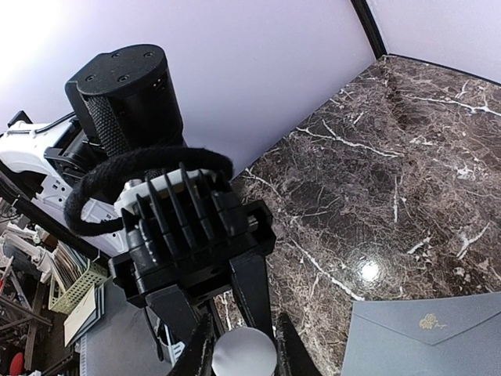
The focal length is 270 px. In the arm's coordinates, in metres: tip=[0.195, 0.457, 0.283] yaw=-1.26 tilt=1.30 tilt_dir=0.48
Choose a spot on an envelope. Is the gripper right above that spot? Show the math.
Envelope: at (449, 336)
Spot straight below the gripper: (364, 367)
Error right in the image ≈ 0.110 m
Error up in the image ≈ 0.002 m
Image right, in the arm's axes = (cos(yaw), sin(yaw)) = (cos(-1.26), sin(-1.26)) = (0.306, -0.952)
Image up, in the arm's axes = (-sin(yaw), cos(yaw)) = (0.952, 0.306)
Move = error right × image right + error up × image up = 0.110 × (0.306, -0.952) + 0.002 × (0.952, 0.306) = (0.036, -0.104) m
Target = tip + move = (0.195, 0.457) + (0.036, -0.104) = (0.231, 0.353) m
Length of the move = √(0.036² + (-0.104)²) = 0.110 m
Lined up (within 0.02 m)? 0.110 ≥ 0.02, so no
